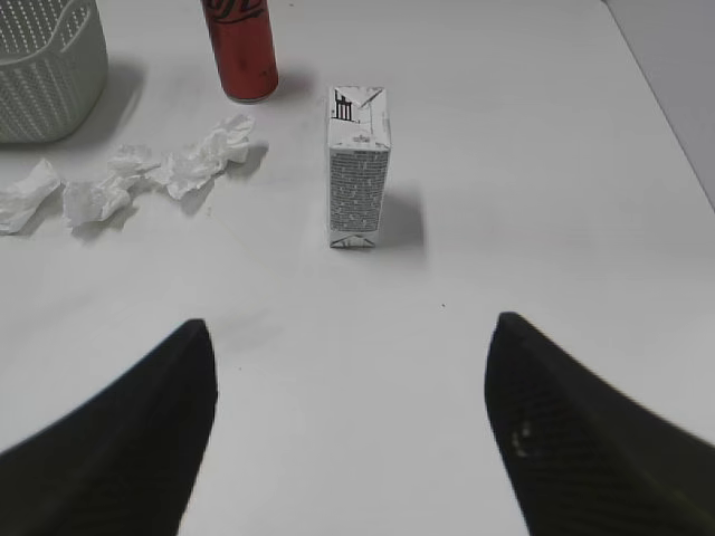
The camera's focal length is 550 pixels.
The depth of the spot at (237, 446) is 333 mm.
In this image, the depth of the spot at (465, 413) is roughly 345 mm.
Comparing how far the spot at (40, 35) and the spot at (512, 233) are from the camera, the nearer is the spot at (512, 233).
